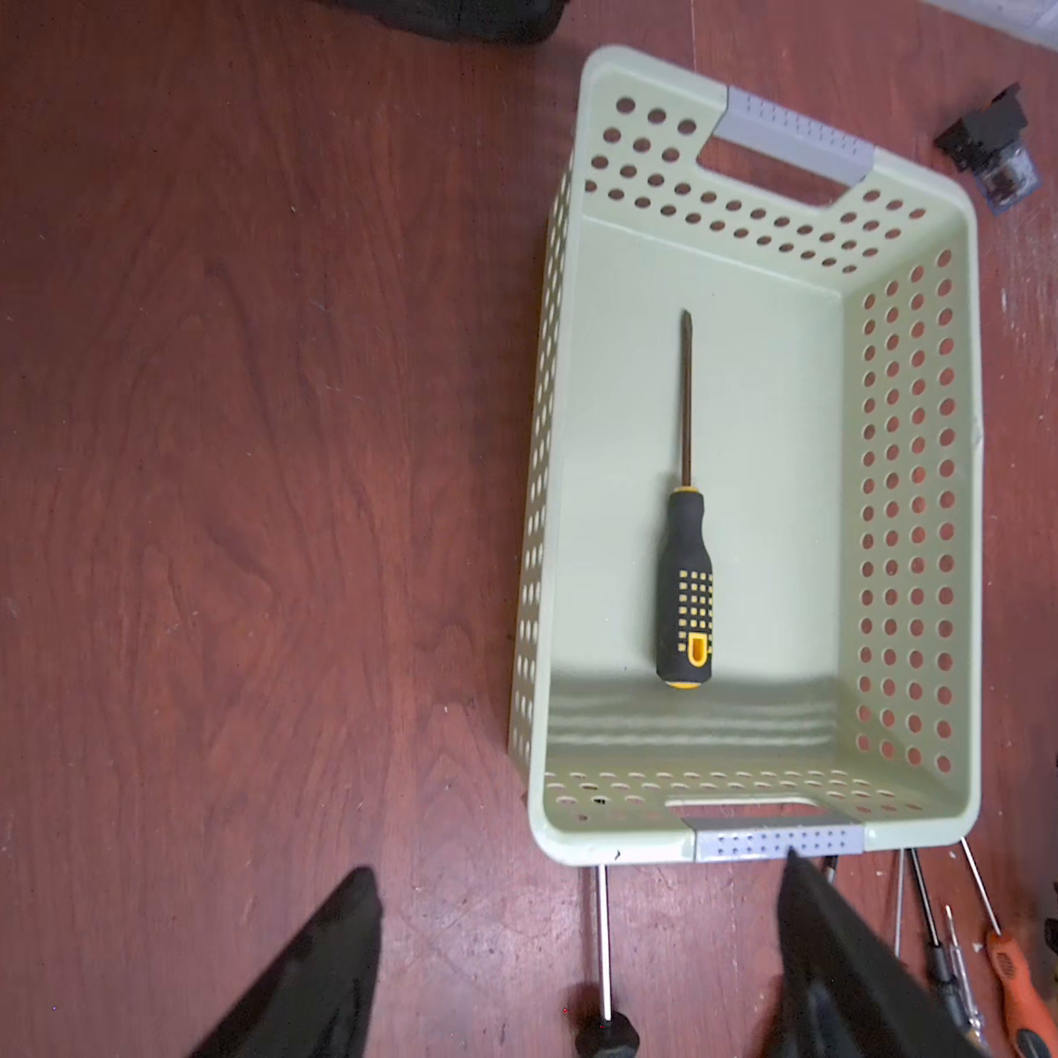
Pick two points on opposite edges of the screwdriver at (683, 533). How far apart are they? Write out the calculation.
Actual span ≈ 19.2 cm
Edge pixels: (683, 310), (683, 689)
Apparent span = 689 - 310 = 379 px
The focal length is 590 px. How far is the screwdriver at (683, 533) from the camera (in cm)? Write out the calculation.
Distance from the camera = focal length * actual span / apparent span = 590 * 19.2 / 379 = 29.9 cm
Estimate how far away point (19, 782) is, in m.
0.227
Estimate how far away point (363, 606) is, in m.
0.270
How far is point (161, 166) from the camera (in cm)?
25.9
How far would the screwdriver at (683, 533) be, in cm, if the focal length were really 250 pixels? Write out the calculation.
Distance from the camera = focal length * actual span / apparent span = 250 * 19.2 / 379 = 12.7 cm
